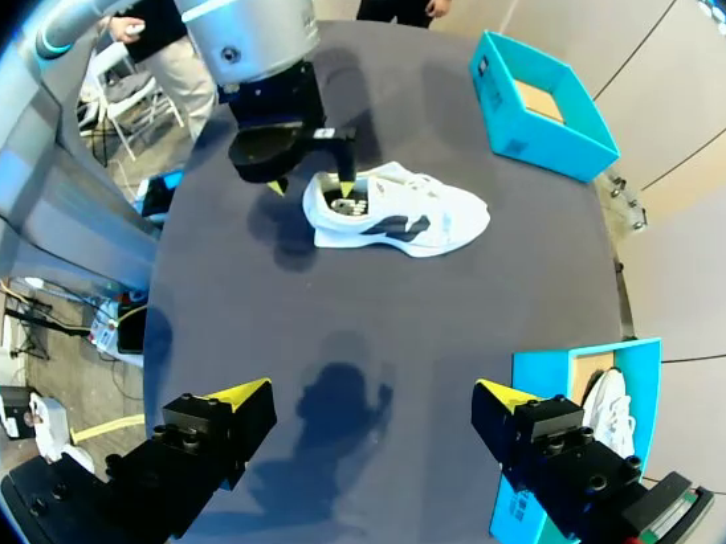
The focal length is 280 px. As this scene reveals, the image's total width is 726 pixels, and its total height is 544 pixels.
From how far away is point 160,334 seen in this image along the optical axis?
1.257ft

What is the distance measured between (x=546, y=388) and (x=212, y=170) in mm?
681

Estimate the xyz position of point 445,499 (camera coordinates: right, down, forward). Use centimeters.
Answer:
(13.4, 37.9, 33.4)

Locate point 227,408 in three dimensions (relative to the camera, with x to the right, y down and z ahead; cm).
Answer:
(-4.6, 4.4, 7.7)

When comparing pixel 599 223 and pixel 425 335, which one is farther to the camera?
pixel 599 223

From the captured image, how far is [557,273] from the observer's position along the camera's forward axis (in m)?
0.448

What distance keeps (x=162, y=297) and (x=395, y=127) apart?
1.798 ft

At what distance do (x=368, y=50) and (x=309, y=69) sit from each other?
58.2 cm

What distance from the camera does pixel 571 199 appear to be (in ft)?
1.641

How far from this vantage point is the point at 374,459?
0.354m

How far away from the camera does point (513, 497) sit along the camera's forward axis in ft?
0.955

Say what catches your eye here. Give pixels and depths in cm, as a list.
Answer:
- white shoe (395,213): 36.0 cm

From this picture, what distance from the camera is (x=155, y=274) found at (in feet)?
1.343

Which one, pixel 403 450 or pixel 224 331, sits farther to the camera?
pixel 224 331

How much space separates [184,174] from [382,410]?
1.890ft

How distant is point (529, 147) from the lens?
46.4 centimetres

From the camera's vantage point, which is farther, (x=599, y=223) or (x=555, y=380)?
(x=599, y=223)

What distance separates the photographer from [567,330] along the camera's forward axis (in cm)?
42.0
